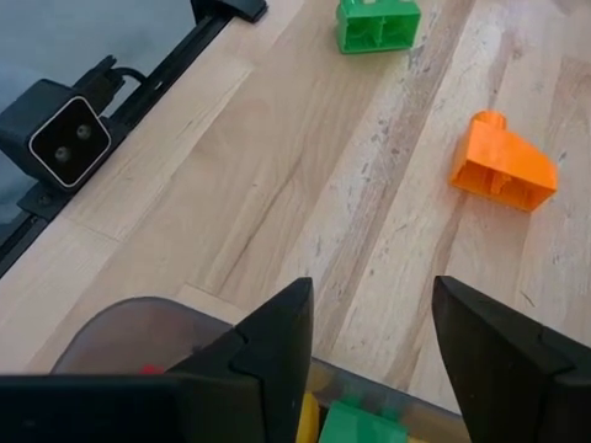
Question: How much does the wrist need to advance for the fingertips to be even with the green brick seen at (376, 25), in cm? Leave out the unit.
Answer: 26.0

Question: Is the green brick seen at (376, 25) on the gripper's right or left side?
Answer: right

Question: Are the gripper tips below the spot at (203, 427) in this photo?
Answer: no

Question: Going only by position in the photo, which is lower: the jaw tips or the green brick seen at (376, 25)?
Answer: the jaw tips

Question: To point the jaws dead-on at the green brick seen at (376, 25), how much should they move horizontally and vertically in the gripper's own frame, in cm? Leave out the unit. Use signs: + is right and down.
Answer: (2.3, -9.3)

